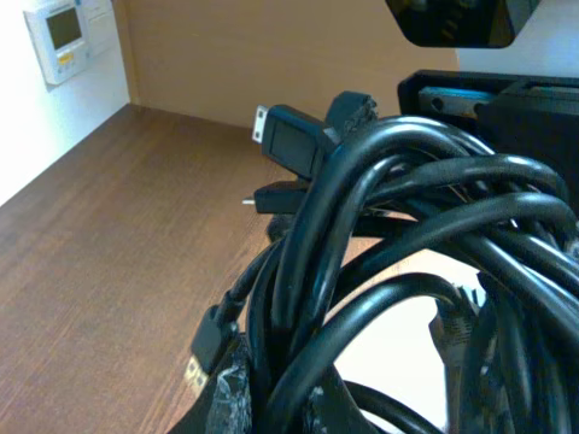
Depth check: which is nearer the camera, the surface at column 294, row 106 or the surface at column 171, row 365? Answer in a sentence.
When the surface at column 294, row 106 and the surface at column 171, row 365 are compared by distance to the camera, the closer is the surface at column 171, row 365.
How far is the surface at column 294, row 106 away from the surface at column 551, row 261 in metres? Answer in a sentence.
From the surface at column 294, row 106 to the surface at column 551, row 261 it is 0.826 meters.
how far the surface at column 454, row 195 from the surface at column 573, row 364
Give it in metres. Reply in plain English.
Straight-line distance, the surface at column 454, row 195 to the surface at column 573, row 364: 0.042 meters.
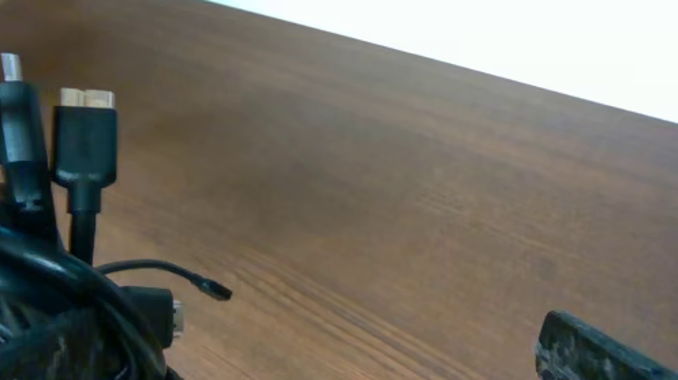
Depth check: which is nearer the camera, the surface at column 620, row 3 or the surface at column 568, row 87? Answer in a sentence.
When the surface at column 620, row 3 and the surface at column 568, row 87 are compared by distance to the camera, the closer is the surface at column 620, row 3.
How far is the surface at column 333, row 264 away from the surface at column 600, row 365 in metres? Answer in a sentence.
From the surface at column 333, row 264 to the surface at column 600, row 365 it is 0.390 meters.
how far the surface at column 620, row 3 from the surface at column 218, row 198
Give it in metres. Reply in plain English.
Straight-line distance, the surface at column 620, row 3 to the surface at column 218, row 198: 0.497 meters.
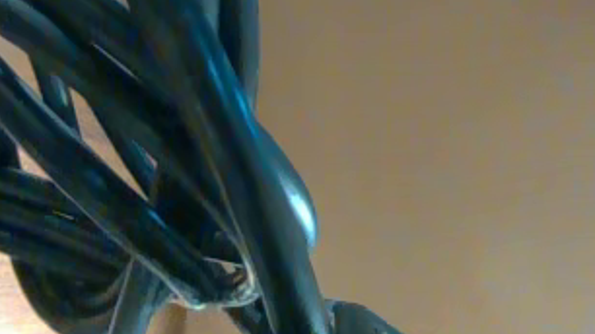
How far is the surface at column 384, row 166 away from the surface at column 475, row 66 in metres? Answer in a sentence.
From the surface at column 384, row 166 to the surface at column 475, row 66 it is 0.186 meters.
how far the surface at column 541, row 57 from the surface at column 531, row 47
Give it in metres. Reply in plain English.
Straight-line distance, the surface at column 541, row 57 to the surface at column 531, row 47: 0.019 meters.
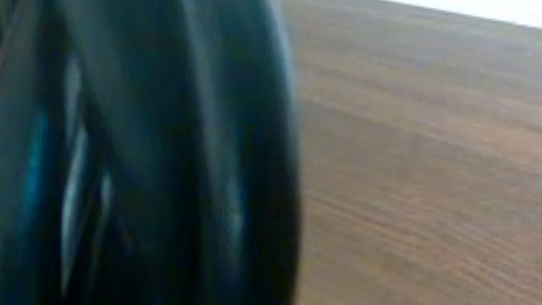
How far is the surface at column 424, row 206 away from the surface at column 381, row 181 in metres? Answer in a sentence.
From the surface at column 424, row 206 to the surface at column 381, row 181 it is 0.037 meters.
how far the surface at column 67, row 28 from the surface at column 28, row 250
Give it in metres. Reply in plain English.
Straight-line distance, the surface at column 67, row 28 to the surface at column 28, row 250: 0.021 meters.
